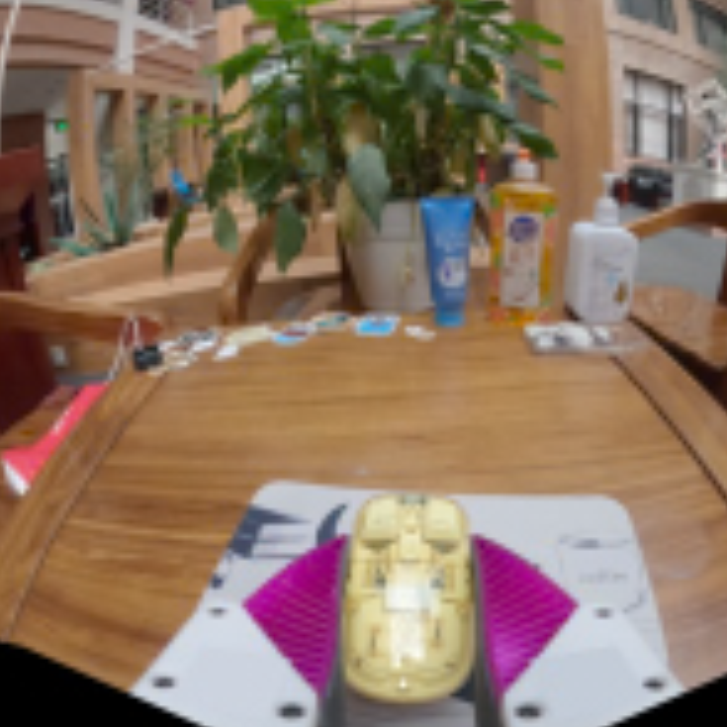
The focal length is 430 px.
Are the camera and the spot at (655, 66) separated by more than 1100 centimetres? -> No
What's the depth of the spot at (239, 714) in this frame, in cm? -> Roughly 6.0 centimetres.
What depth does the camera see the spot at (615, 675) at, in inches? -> The camera is 2.5 inches from the spot at (615, 675).
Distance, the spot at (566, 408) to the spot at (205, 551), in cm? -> 31.2 centimetres or so.
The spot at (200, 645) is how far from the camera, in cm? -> It's 8.2 centimetres away.
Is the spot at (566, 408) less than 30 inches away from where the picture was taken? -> Yes
